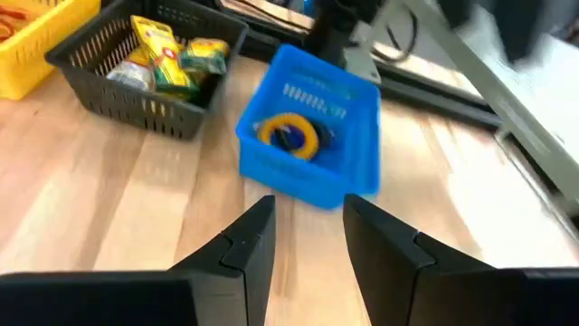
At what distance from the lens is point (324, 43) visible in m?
0.365

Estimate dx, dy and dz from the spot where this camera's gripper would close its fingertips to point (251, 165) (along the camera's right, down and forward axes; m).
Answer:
(-0.040, -0.016, 0.125)

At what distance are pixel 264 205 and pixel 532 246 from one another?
0.380 m

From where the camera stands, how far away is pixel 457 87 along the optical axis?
49.7 cm

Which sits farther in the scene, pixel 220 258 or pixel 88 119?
pixel 88 119

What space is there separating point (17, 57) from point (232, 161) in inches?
6.38

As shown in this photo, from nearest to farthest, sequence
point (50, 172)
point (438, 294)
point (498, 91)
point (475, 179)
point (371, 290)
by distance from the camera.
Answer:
1. point (438, 294)
2. point (371, 290)
3. point (498, 91)
4. point (50, 172)
5. point (475, 179)

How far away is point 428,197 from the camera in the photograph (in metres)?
0.322

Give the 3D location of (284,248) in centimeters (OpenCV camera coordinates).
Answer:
(-0.3, 6.6, 22.6)

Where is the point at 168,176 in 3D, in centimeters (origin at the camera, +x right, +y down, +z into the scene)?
(-9.3, 1.1, 22.9)

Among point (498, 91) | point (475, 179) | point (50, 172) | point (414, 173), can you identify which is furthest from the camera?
point (475, 179)

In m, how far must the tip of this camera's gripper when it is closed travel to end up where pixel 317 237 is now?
0.141

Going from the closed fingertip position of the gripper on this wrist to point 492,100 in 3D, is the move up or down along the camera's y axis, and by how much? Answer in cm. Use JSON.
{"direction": "up", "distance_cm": 5.4}

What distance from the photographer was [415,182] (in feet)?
1.087

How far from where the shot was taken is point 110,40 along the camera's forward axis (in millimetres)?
250

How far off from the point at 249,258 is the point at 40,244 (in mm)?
176

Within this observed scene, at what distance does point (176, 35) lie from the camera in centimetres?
31.7

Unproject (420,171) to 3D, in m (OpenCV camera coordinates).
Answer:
(0.154, 0.012, 0.346)

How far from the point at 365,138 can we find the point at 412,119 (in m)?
0.179

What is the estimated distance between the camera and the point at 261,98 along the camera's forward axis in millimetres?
245

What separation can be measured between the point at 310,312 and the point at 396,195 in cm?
15.8

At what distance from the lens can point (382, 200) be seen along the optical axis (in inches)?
11.58

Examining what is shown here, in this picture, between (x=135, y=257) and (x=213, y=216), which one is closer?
(x=135, y=257)

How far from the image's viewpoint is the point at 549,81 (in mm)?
215

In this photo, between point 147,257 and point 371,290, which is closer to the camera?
point 371,290

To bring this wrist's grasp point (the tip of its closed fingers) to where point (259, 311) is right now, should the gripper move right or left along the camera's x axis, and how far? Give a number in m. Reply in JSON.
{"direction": "left", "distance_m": 0.018}

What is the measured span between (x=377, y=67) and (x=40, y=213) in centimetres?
41.7
